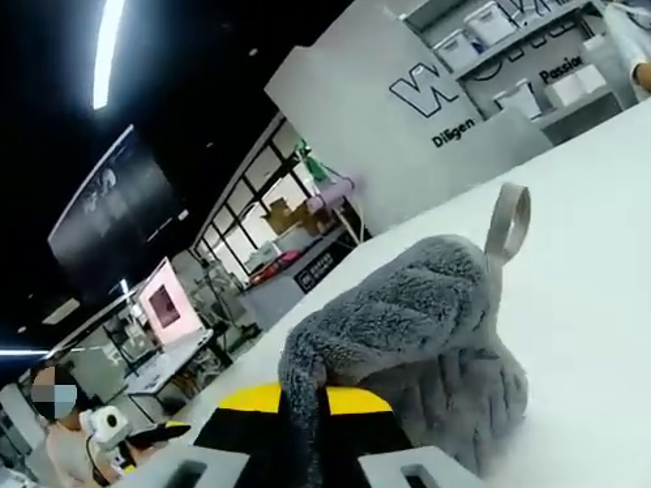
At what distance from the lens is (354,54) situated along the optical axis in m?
2.25

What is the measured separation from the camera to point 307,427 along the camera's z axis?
8.5 centimetres

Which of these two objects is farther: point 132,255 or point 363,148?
point 363,148

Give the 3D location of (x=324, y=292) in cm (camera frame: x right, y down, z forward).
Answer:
(-0.4, 16.4, 90.8)

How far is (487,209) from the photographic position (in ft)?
2.03

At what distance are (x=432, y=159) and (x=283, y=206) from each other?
169.0 centimetres

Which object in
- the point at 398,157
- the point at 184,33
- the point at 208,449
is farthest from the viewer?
the point at 398,157

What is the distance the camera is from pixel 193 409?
576 millimetres

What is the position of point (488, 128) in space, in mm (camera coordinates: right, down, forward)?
(831, -582, 1122)

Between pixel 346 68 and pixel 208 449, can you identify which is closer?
pixel 208 449

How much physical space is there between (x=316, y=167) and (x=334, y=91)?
86.6 centimetres

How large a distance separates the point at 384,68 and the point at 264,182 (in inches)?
118.16

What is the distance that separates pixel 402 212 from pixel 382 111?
3.417ft

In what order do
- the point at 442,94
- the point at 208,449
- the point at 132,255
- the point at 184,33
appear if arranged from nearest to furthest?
the point at 208,449, the point at 132,255, the point at 184,33, the point at 442,94

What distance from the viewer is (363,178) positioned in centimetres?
281.9

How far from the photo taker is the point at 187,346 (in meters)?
0.67

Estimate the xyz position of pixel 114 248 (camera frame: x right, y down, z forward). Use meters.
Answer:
(-0.655, 0.010, 0.672)

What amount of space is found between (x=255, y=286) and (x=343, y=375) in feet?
8.93

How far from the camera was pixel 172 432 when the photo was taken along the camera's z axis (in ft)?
1.14

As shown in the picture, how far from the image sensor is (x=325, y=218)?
3.06 meters

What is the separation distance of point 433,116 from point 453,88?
1.152ft

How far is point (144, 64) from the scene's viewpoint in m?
1.61

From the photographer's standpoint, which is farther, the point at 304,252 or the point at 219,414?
the point at 304,252
